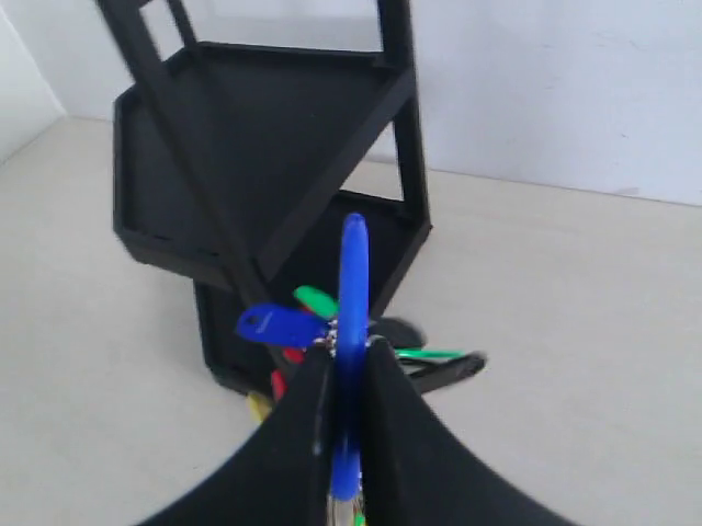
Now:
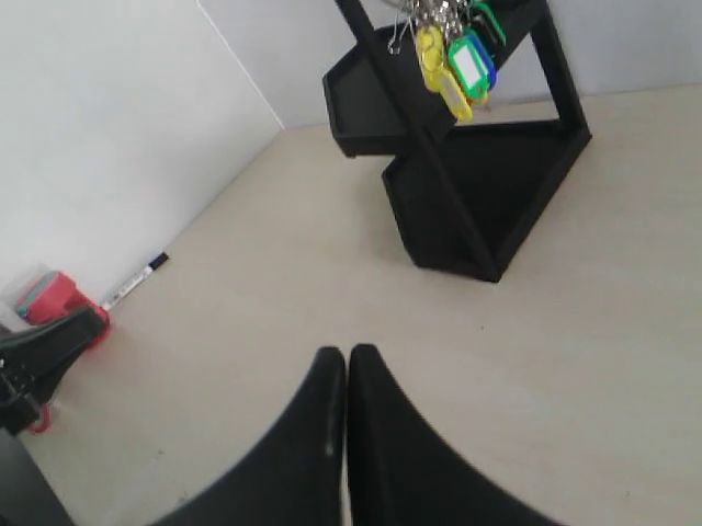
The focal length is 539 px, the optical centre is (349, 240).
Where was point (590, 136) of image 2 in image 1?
[431, 227]
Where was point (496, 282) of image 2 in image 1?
hidden
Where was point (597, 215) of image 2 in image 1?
[434, 343]
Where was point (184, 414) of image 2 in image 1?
out of view
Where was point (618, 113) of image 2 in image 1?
[456, 205]
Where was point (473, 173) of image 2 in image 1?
[298, 253]
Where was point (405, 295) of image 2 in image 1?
[198, 425]
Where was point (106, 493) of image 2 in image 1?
out of view
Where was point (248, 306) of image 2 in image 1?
out of view
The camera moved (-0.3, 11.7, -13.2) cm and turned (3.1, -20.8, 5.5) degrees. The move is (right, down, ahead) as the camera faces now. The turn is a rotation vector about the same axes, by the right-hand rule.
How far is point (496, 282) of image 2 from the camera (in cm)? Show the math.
In image 1: hidden, so can't triangulate
Depth by eye ≈ 51.5 cm
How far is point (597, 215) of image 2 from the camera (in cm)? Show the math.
In image 1: (434, 343)
Lens distortion: small
With the camera's turn undone = (434, 343) rotated by (-3.1, 20.8, -5.5) degrees = (673, 370)
Parallax in y = 370 - 215 = 155 px
Pixels from centre = 370 - 240 = 130 px
Depth = (focal length * move down - pixels from centre * move ahead) / parallax = (539 * 11.7 - 130 * (-13.2)) / 155 = (6306.3 - (-1716)) / 155 = 8022.3 / 155 = 51.8 cm
